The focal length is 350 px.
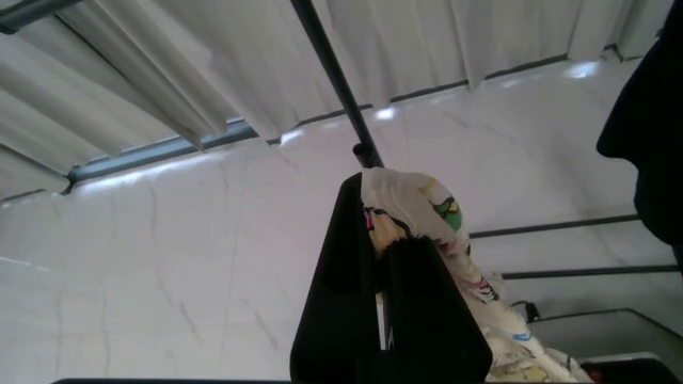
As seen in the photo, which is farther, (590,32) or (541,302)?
(590,32)

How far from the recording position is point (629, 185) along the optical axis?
110.3 centimetres

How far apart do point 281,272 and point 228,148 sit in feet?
2.477

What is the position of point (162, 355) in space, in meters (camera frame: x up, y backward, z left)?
(-0.660, -1.403, 0.721)

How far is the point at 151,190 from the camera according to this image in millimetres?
1859

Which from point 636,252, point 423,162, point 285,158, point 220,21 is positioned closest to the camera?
point 636,252

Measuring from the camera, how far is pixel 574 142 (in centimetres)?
122.6

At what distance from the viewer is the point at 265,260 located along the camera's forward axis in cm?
144.6

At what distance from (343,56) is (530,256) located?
970 millimetres

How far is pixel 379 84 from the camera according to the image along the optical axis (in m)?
1.467

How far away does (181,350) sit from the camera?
1387 millimetres

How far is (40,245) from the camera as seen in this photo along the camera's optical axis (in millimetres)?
1968

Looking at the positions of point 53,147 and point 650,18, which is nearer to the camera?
point 650,18

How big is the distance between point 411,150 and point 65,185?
203.0 cm

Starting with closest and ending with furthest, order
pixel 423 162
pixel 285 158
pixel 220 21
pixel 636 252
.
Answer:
pixel 636 252 → pixel 220 21 → pixel 423 162 → pixel 285 158

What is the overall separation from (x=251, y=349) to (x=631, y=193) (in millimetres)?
1401

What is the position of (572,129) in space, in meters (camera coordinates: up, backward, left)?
(0.235, -1.248, -0.845)

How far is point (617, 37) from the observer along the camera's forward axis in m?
1.264

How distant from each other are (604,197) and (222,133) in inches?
63.13

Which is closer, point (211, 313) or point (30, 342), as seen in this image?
point (211, 313)

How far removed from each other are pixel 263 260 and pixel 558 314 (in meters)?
1.062

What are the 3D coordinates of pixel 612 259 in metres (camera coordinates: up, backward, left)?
(-0.198, -1.039, -0.824)

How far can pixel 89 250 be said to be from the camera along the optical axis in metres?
1.822
